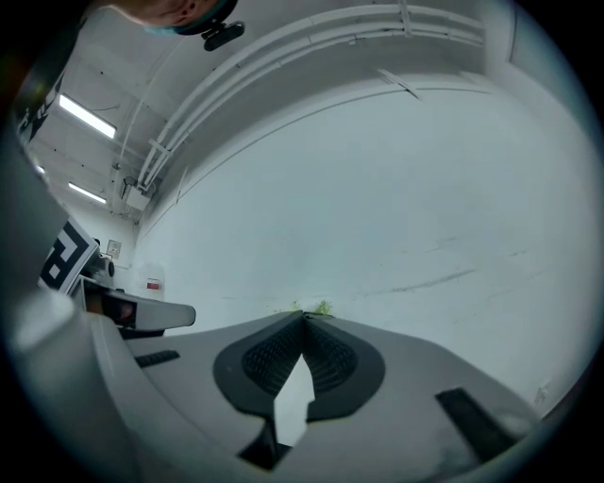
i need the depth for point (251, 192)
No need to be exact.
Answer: Roughly 81 cm.
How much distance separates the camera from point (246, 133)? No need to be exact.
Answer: Roughly 116 cm.
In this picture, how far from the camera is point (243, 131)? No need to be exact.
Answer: Roughly 123 cm.
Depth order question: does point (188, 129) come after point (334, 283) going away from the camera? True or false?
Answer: True.
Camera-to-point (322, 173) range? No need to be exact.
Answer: Roughly 64 cm.
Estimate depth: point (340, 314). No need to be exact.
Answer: Roughly 44 cm.
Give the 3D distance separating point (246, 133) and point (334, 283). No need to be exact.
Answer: Roughly 153 cm.
